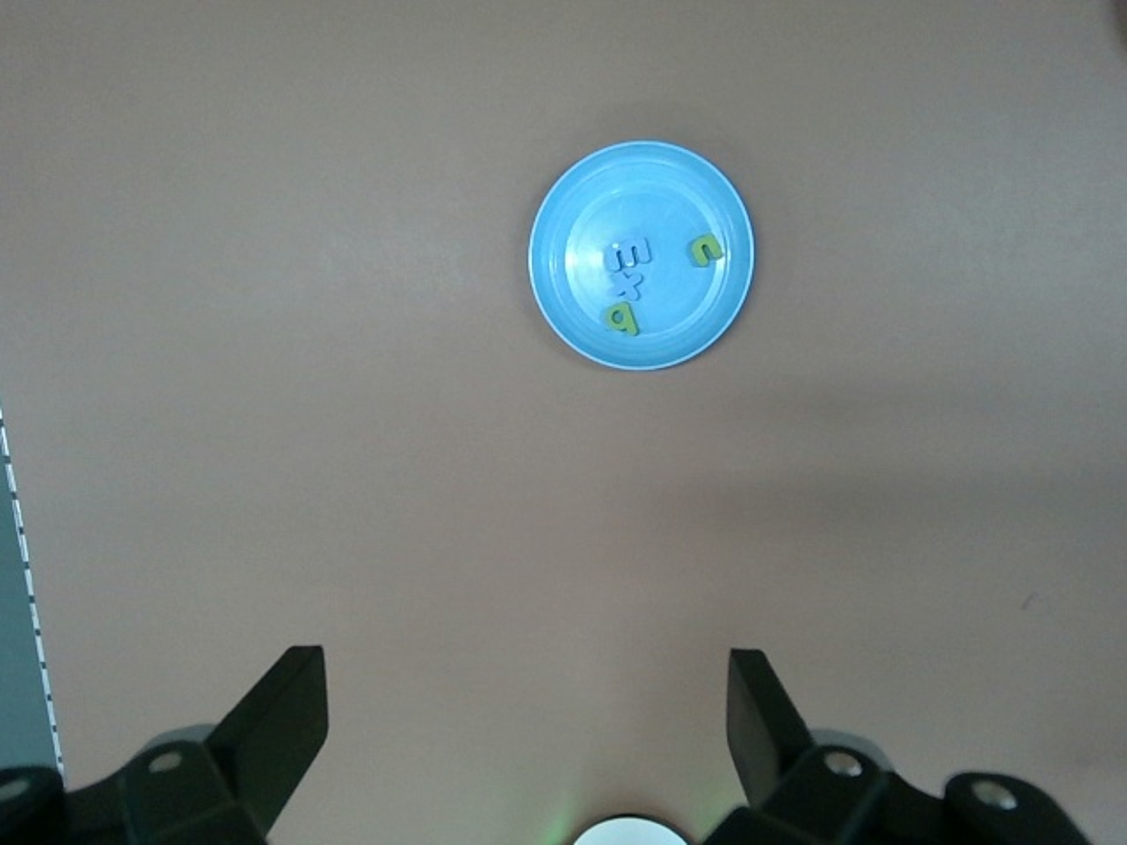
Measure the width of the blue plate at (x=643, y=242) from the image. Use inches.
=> Maybe 7.8 inches.
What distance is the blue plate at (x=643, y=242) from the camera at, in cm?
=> 62.4 centimeters or so.
